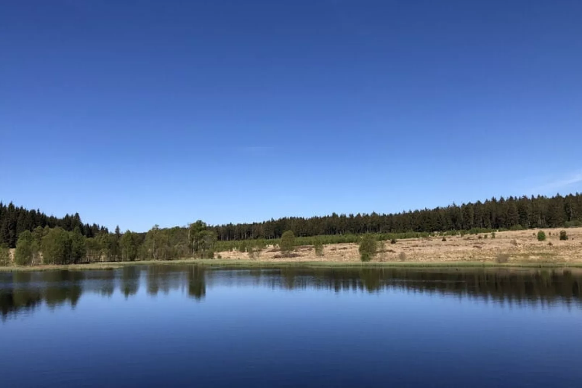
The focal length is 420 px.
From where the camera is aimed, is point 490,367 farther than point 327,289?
No

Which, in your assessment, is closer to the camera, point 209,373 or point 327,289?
point 209,373

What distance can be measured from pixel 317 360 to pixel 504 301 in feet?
81.7

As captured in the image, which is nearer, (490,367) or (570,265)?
(490,367)

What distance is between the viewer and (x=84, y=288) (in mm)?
53059

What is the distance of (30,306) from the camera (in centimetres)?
3800

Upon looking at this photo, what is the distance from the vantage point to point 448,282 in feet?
172

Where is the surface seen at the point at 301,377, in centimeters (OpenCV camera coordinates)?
(44, 778, 1768)

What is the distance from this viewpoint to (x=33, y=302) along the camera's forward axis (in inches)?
1578

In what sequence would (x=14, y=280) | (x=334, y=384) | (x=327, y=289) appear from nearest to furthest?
1. (x=334, y=384)
2. (x=327, y=289)
3. (x=14, y=280)

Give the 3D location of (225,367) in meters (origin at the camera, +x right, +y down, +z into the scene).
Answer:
(-3.01, 8.00, 19.29)

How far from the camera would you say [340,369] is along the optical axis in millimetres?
18794

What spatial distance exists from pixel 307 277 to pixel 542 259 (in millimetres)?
46063

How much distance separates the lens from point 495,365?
19.4 metres

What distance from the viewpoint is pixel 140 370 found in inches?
757

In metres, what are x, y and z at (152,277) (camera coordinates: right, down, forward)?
(-23.59, 14.15, 71.06)

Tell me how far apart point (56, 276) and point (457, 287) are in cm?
6512

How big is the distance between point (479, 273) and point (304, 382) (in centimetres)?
5339

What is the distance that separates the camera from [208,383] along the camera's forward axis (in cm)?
1708

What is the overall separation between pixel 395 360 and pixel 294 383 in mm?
5855

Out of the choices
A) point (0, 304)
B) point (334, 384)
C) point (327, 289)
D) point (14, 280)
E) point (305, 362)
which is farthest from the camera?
point (14, 280)

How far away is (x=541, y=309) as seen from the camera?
3343 cm

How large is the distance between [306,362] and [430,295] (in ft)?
85.5
